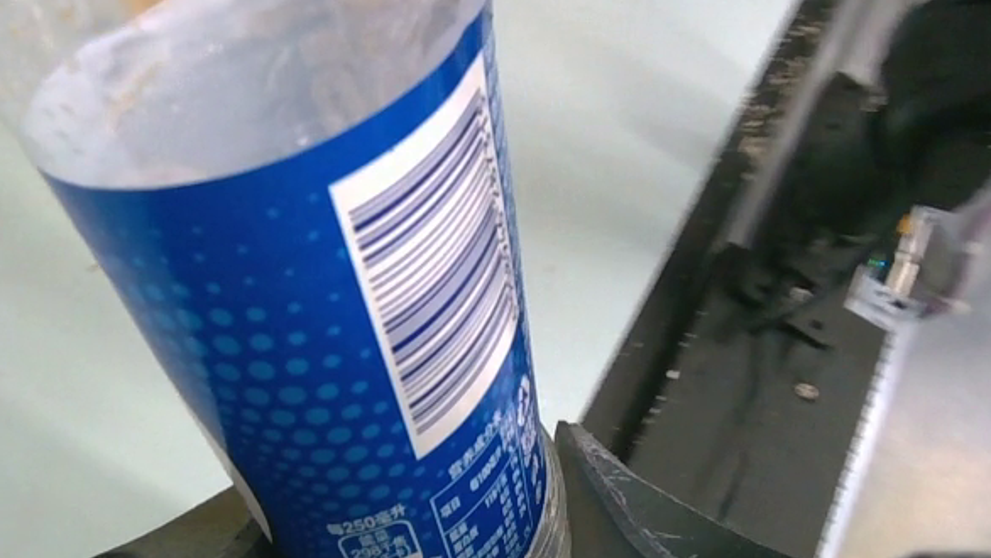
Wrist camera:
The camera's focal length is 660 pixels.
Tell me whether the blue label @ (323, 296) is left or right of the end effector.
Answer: left
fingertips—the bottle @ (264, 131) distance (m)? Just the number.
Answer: 0.103
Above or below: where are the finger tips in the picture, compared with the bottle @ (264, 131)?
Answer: below
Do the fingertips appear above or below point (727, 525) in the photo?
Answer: above
